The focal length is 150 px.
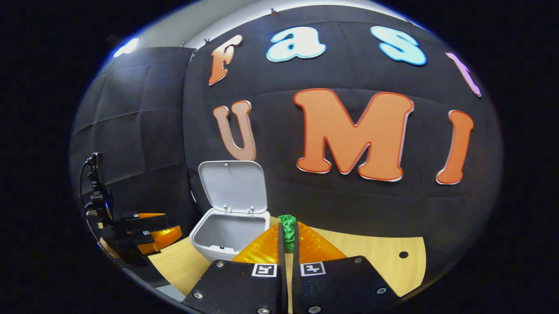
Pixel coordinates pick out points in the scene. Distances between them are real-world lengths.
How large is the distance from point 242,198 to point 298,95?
418mm

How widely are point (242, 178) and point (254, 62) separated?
0.518m

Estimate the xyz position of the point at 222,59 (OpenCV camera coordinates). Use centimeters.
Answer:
(-28.4, -55.9, 54.0)

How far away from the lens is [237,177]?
15.70 inches

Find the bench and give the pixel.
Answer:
(378,264)

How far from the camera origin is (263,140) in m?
0.580

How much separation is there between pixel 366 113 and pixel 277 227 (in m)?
0.408

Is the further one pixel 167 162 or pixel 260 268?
pixel 167 162

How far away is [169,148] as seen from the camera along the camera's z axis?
29.47 inches

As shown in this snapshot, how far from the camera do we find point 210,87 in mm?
629

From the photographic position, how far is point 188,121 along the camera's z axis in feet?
2.616

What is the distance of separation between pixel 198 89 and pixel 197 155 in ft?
1.524

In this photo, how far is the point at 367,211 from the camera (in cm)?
45.7

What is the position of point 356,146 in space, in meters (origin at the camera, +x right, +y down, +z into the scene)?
(0.234, -0.039, 0.406)

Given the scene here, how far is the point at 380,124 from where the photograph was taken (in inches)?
13.53

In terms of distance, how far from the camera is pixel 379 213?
0.433 metres

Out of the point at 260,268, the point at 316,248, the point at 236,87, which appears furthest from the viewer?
the point at 236,87

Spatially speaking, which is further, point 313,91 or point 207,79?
point 207,79
